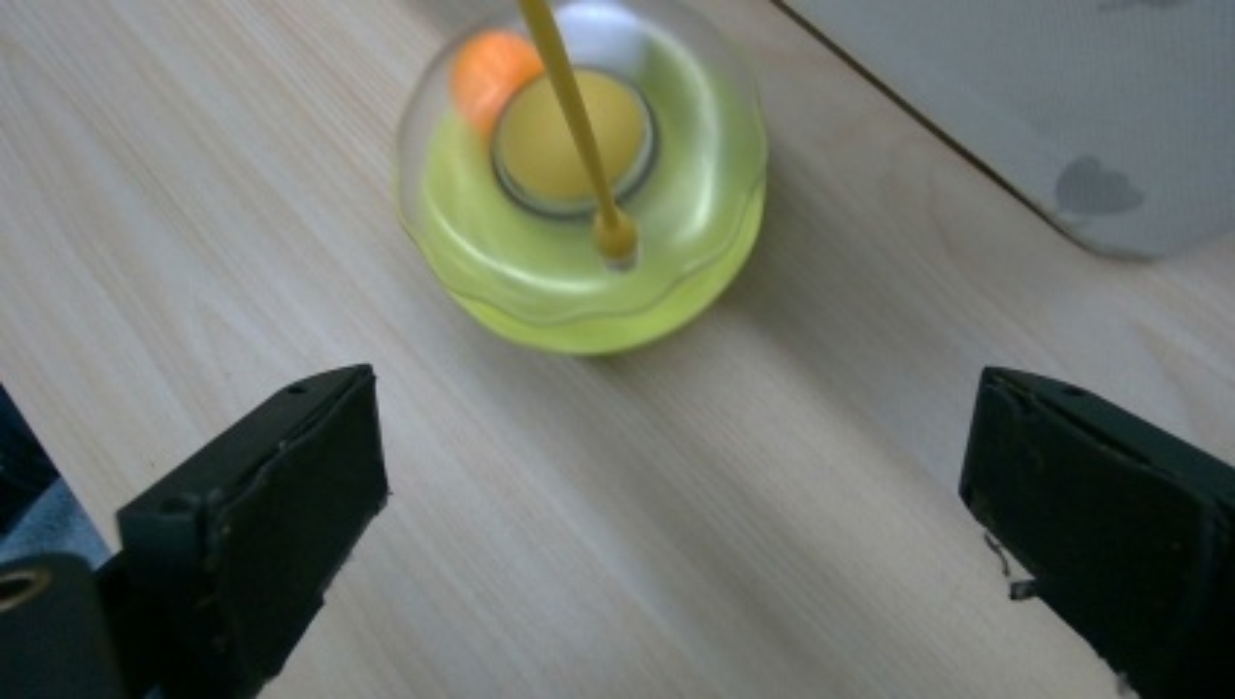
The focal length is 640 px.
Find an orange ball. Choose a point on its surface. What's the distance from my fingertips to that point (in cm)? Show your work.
Where the fingertips would meet: at (666, 385), depth ~ 11.2 cm
Orange ball: at (499, 65), depth ~ 14.4 cm
Forward = object depth - fingertip depth = 14.4 - 11.2 = 3.2 cm
Right of the fingertips ~ -3.6 cm
Down from the fingertips ~ -7.1 cm
Total distance = sqrt(forward**2 + right**2 + down**2) = sqrt(3.2**2 + (-3.6)**2 + (-7.1)**2) = 8.6 cm
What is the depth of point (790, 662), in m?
0.16
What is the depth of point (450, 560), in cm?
17.5
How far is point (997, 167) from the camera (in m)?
0.17
